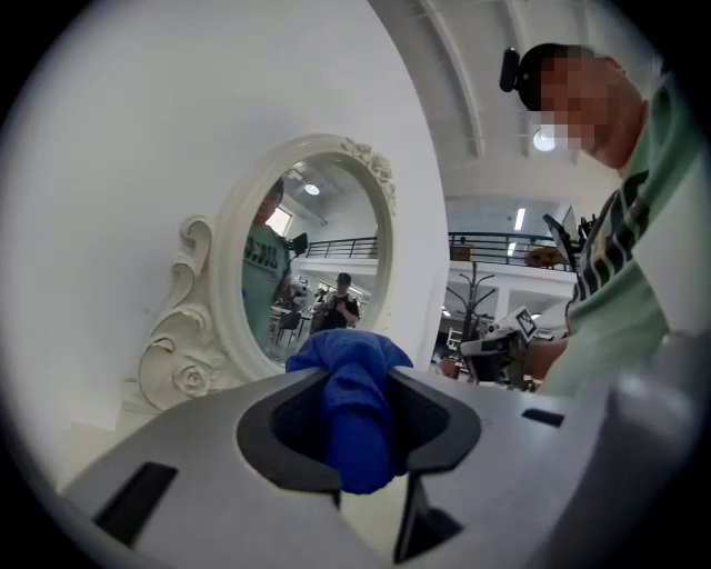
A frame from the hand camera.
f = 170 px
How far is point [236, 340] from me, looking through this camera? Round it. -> 23cm
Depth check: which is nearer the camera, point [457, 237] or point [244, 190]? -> point [244, 190]
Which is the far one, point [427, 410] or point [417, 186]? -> point [417, 186]
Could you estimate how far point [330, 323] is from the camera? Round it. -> 46cm
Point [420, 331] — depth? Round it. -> 117cm
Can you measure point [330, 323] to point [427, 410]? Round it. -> 41cm
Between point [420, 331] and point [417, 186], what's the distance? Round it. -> 97cm
